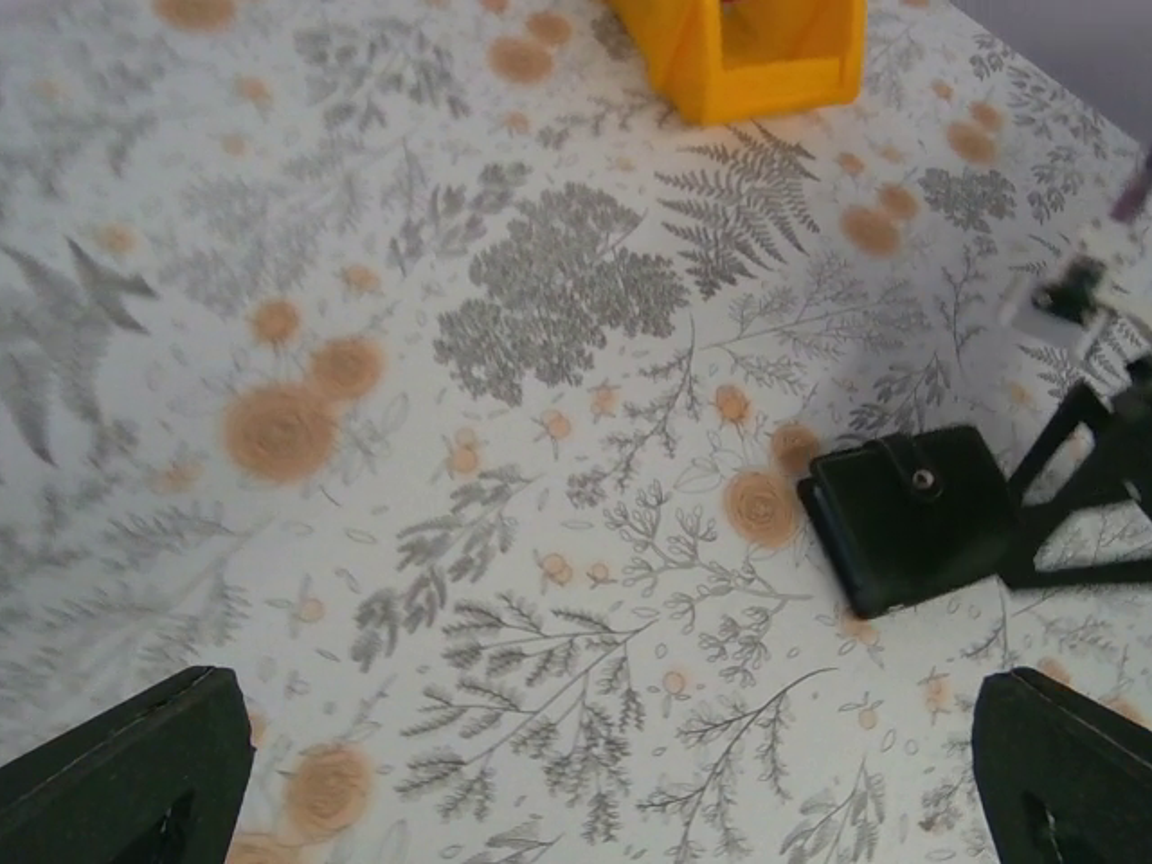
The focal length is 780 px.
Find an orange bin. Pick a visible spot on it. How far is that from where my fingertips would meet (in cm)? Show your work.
Where the fingertips would meet: pixel (612, 711), depth: about 9.5 cm
Orange bin: pixel (755, 72), depth: about 45.4 cm
Forward = object depth - fingertip depth = 45.4 - 9.5 = 35.9 cm
Right of the fingertips: about 9.1 cm
Down from the fingertips: about -24.3 cm
Total distance = sqrt(forward^2 + right^2 + down^2) = sqrt(35.9^2 + 9.1^2 + (-24.3)^2) = 44.3 cm
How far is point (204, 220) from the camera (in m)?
0.36
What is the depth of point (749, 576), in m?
0.35
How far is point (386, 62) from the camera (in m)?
0.44
